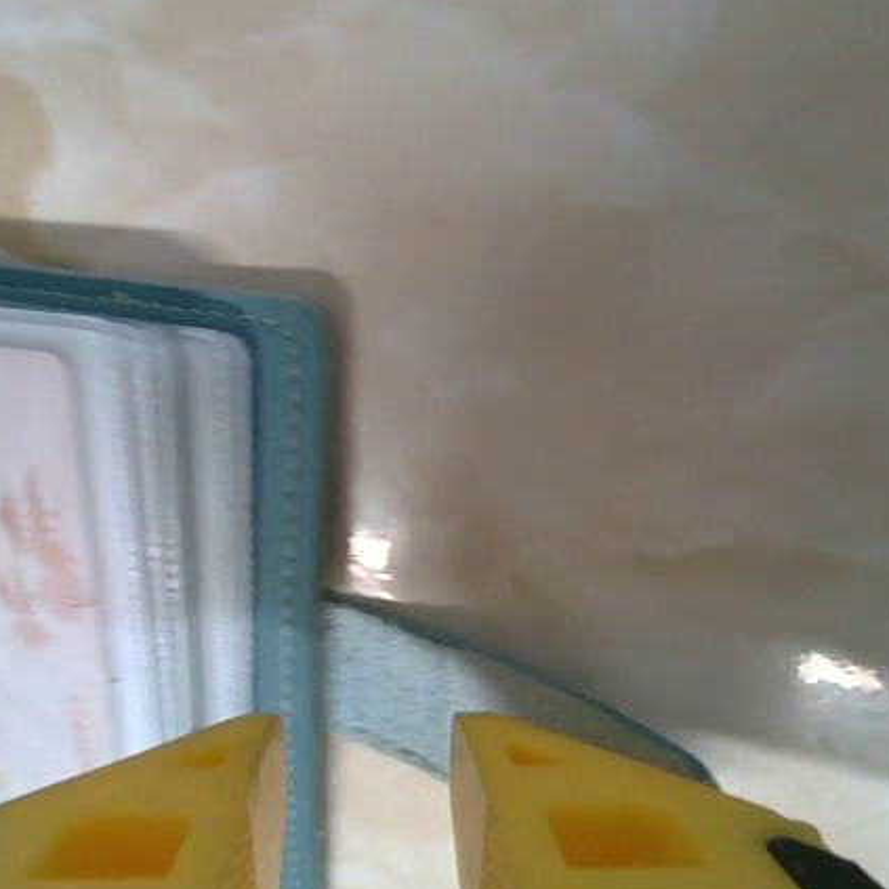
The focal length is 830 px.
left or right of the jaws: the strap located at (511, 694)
right

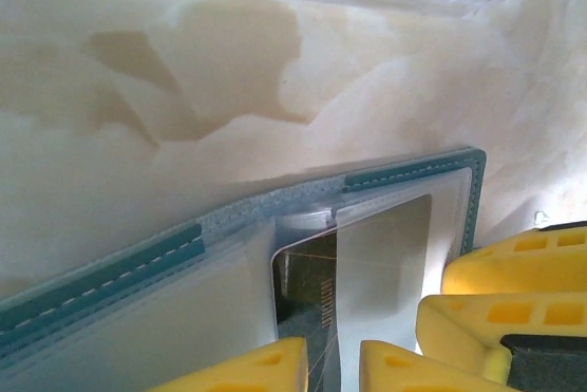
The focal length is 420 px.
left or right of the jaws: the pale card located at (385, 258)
right

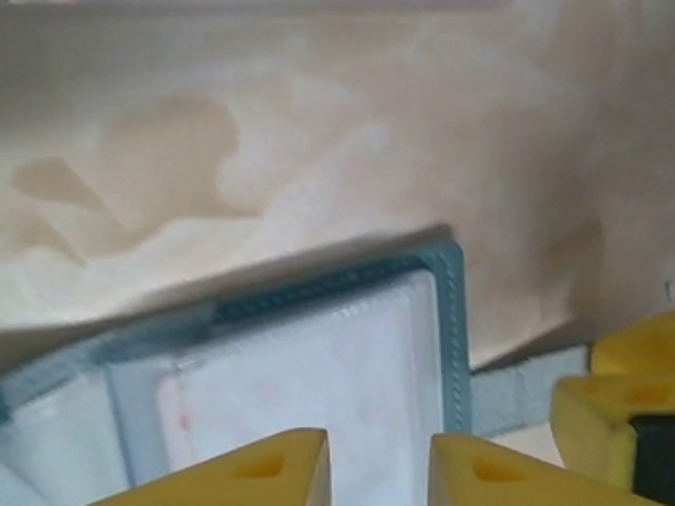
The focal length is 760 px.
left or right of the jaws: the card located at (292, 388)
left

